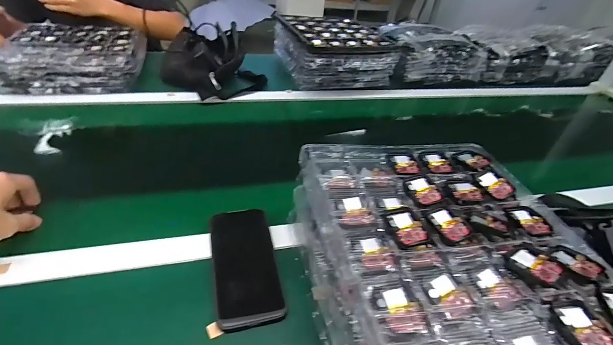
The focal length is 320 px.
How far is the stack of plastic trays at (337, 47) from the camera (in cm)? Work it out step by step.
Edges: (274, 51), (399, 58)
Actual size across the view ≈ 36.1 cm
Size in the image = sqrt((399 - 274)^2 + (58 - 51)^2) = 125 px
Depth = focal length * actual size / size in the image = 320 * 36.1 / 125 = 92.4 cm
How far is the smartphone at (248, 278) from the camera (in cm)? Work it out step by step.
Edges: (228, 212), (253, 326)
Actual size across the view ≈ 14.3 cm
Size in the image = sqrt((253 - 228)^2 + (326 - 212)^2) = 117 px
Depth = focal length * actual size / size in the image = 320 * 14.3 / 117 = 39.1 cm
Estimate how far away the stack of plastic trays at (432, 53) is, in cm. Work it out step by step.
Edges: (378, 27), (485, 66)
Actual size across the view ≈ 35.9 cm
Size in the image = sqrt((485 - 378)^2 + (66 - 27)^2) = 114 px
Depth = focal length * actual size / size in the image = 320 * 35.9 / 114 = 100.8 cm
